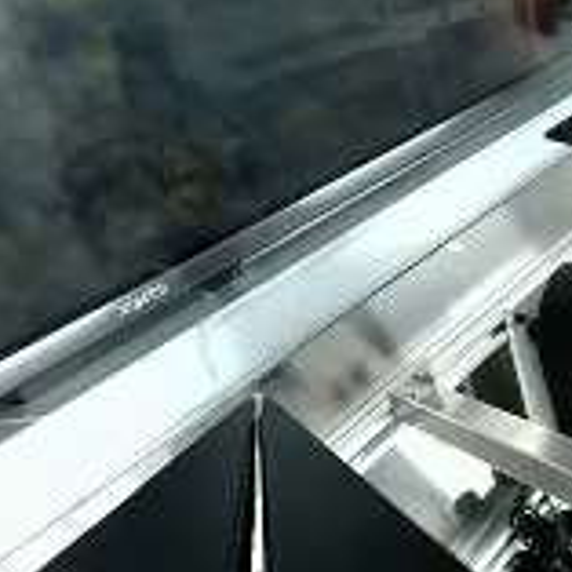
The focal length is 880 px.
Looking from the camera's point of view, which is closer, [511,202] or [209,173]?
[209,173]

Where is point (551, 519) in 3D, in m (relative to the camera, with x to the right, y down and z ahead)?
(0.182, 0.160, 0.603)

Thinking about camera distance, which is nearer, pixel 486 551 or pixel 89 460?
pixel 89 460

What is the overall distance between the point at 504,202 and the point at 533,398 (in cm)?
13.4

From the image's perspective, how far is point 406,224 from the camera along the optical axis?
0.518m

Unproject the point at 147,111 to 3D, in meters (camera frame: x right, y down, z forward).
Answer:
(-0.065, -0.082, 0.411)

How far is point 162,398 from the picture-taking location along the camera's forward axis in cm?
39.2

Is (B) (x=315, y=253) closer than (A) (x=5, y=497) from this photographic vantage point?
No

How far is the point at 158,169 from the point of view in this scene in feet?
1.363

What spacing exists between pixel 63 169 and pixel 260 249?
121mm

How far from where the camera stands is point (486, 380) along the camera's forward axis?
0.564 meters

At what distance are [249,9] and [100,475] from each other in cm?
24.9

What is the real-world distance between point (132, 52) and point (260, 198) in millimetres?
103

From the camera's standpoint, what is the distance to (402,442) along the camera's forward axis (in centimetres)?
50.7

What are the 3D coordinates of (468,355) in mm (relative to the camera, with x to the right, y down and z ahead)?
(111, 42, 538)

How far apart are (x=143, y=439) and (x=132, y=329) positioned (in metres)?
0.052

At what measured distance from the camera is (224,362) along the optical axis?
417 millimetres

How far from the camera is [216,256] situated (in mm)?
440

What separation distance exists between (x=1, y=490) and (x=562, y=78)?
1.755 ft

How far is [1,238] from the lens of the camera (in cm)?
35.8

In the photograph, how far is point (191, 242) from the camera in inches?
16.91
